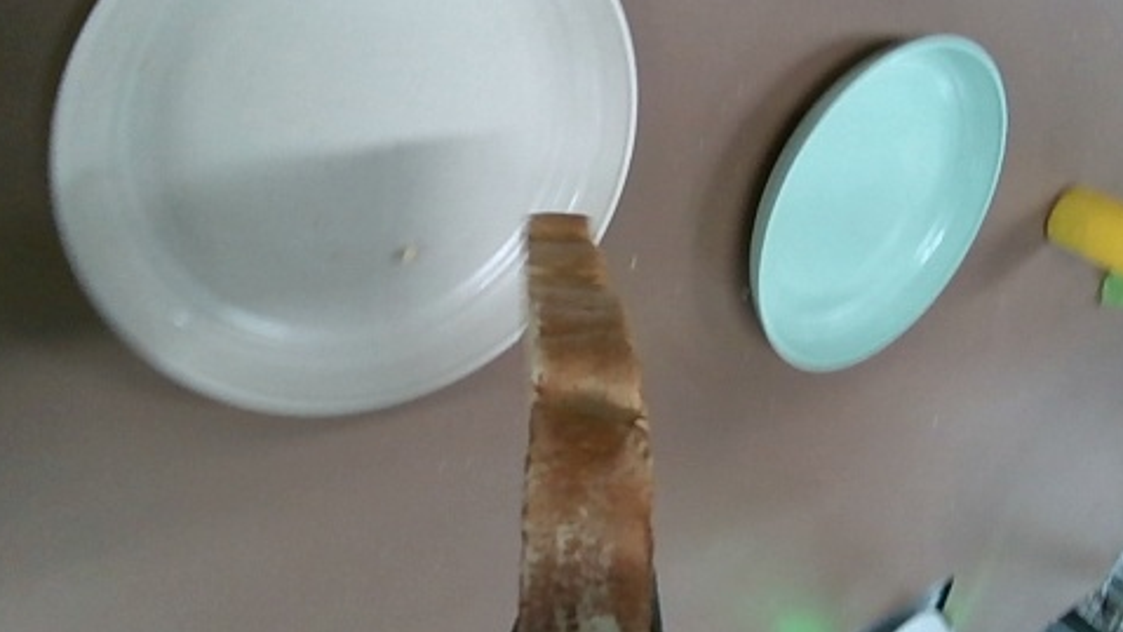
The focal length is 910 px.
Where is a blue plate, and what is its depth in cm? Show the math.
Position in the image: (886, 175)
Edges: (786, 357), (966, 41)
Size in pixels = √((966 − 786)² + (357 − 41)²) = 364 px
Real size ≈ 20.1 cm
Depth = focal length × real size ÷ size in pixels = 910 × 20.1 ÷ 364 = 50.2 cm
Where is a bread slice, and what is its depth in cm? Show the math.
Position in the image: (588, 480)
Edges: (525, 518), (649, 518)
Size in pixels = 649 − 525 = 124 px
Real size ≈ 1.6 cm
Depth = focal length × real size ÷ size in pixels = 910 × 1.6 ÷ 124 = 11.7 cm
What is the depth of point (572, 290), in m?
0.166
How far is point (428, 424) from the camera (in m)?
0.408
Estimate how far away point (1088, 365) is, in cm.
92.5
